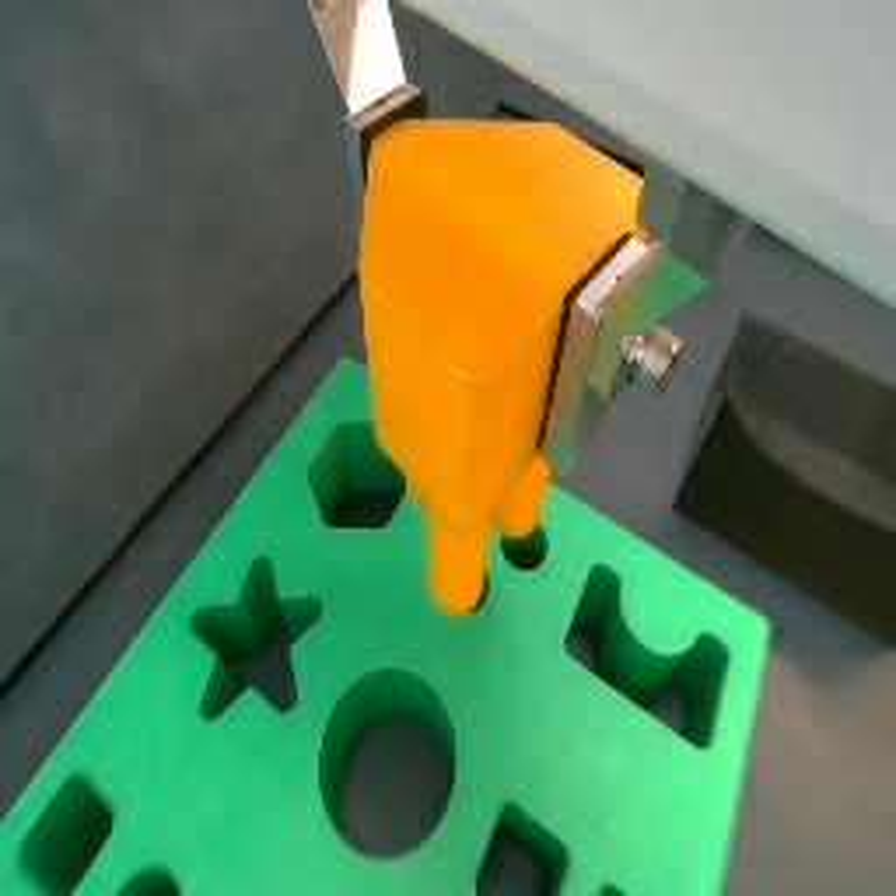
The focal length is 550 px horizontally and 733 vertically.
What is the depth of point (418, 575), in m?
0.245
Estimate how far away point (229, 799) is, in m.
0.203
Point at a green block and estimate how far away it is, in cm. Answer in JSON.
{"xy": [180, 775], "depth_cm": 20.6}
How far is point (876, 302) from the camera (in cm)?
40.0
